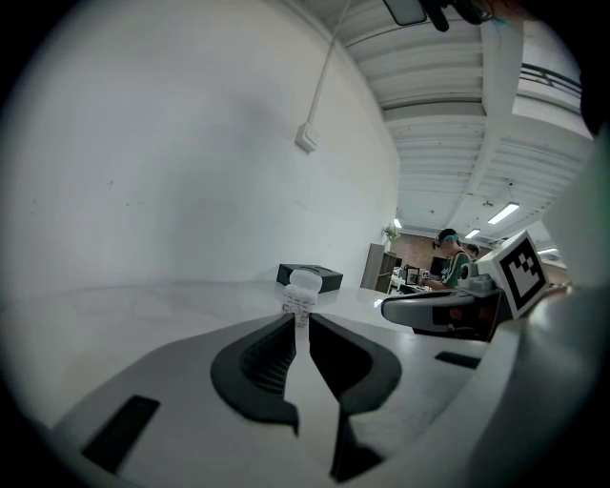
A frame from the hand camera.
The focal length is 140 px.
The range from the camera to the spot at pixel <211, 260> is 0.365m.
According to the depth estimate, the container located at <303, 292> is 0.287m from the camera.
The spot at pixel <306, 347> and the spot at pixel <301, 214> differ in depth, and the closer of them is the spot at pixel <306, 347>.
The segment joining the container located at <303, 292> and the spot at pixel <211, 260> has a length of 0.279m.
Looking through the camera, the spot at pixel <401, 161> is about 2.057m away.
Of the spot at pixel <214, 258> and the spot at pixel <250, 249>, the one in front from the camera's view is the spot at pixel <214, 258>.
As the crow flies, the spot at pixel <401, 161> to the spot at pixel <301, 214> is 2.641m.
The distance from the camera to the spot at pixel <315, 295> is 0.284m.
